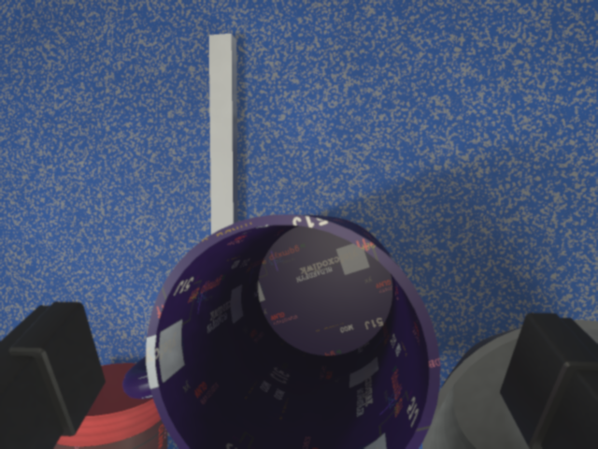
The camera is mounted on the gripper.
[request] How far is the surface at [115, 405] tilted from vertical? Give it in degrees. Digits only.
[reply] 0
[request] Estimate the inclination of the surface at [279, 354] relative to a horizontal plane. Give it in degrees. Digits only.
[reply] 89
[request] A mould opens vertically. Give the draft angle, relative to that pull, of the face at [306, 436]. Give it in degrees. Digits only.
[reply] 1
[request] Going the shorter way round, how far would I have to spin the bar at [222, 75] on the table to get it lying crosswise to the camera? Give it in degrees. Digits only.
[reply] 90
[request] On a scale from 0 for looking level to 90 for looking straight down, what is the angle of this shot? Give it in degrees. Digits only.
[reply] 80
